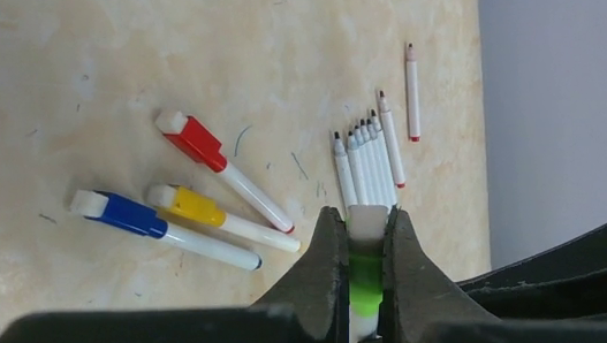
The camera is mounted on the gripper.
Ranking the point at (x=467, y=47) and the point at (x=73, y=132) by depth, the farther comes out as the point at (x=467, y=47).
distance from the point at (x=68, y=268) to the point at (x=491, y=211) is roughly 0.630 m
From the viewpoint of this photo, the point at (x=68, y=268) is 0.209 m away.
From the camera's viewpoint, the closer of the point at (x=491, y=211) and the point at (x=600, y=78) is the point at (x=600, y=78).
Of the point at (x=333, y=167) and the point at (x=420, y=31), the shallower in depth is the point at (x=333, y=167).
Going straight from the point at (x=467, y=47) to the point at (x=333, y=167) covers 0.287 m.
